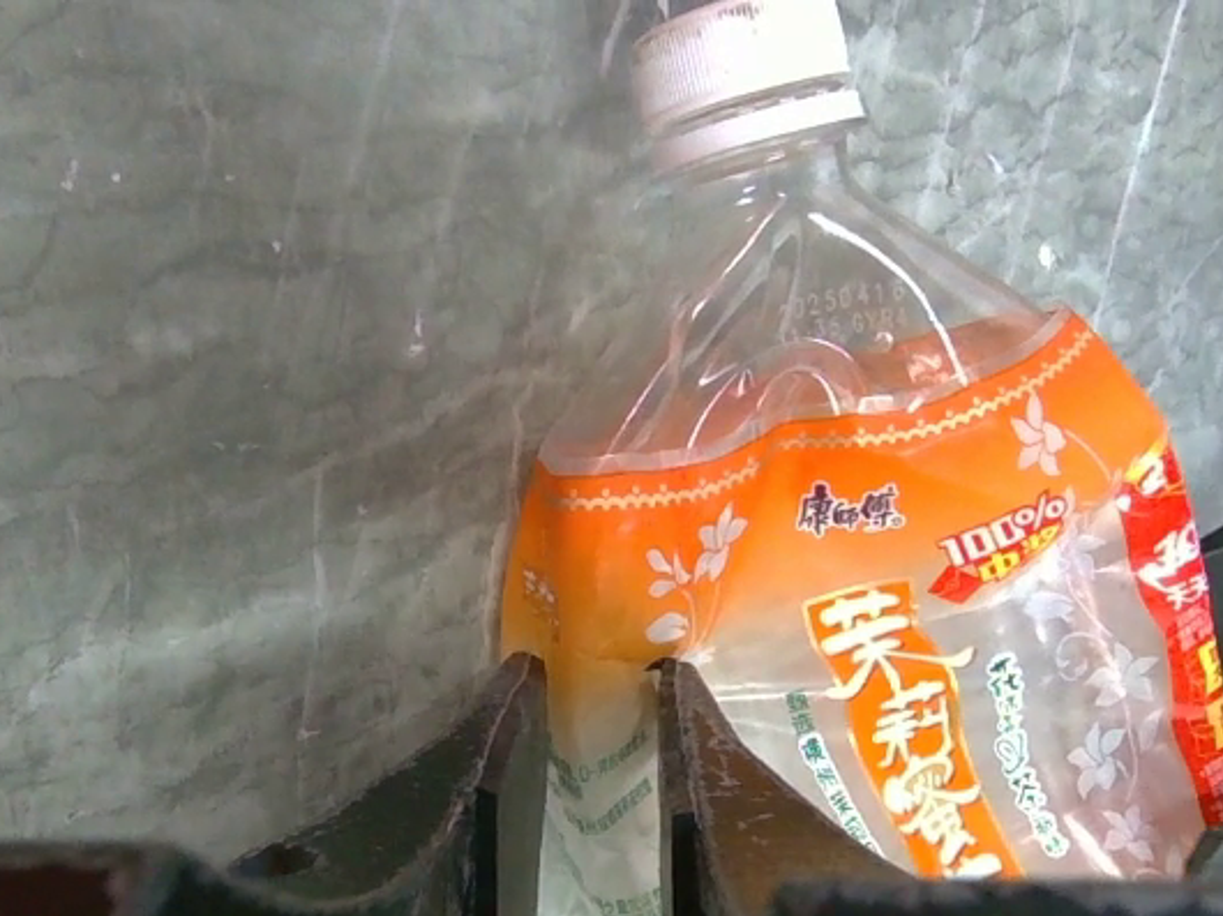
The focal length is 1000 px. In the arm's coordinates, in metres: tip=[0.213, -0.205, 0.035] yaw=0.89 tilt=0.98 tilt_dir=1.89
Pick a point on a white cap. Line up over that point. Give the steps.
White cap: pixel (734, 44)
Going straight down, the gripper lands at: (607, 676)
Gap right in the image: about 0.027 m
Gap up in the image: about 0.098 m
Image right, in the arm's axes = (cos(yaw), sin(yaw)) = (cos(0.89), sin(0.89)) = (0.629, 0.777)
Image up, in the arm's axes = (-sin(yaw), cos(yaw)) = (-0.777, 0.629)
Move = gap right * image right + gap up * image up = 0.027 * (0.629, 0.777) + 0.098 * (-0.777, 0.629) = (-0.059, 0.083) m
Target = tip + move = (0.213, -0.205) + (-0.059, 0.083) = (0.154, -0.122) m
Length of the move = sqrt((-0.059)^2 + 0.083^2) = 0.102 m
Lined up to begin with (within 0.02 m)? 0.102 >= 0.02, so no
